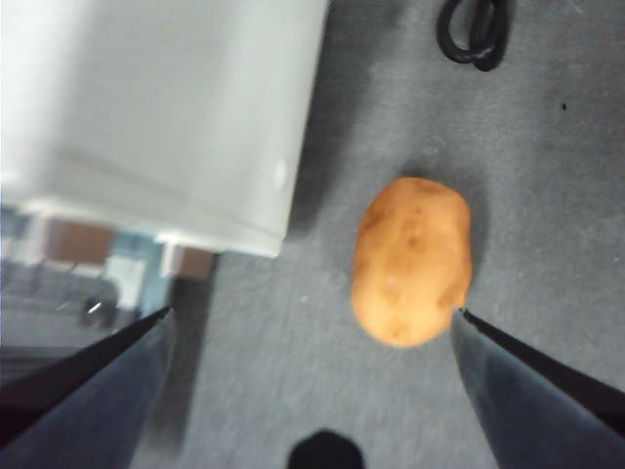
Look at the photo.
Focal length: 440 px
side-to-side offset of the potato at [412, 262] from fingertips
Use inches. 1.9 inches right
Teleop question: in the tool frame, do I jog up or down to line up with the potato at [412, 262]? down
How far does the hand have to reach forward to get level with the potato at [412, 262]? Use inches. 3.5 inches
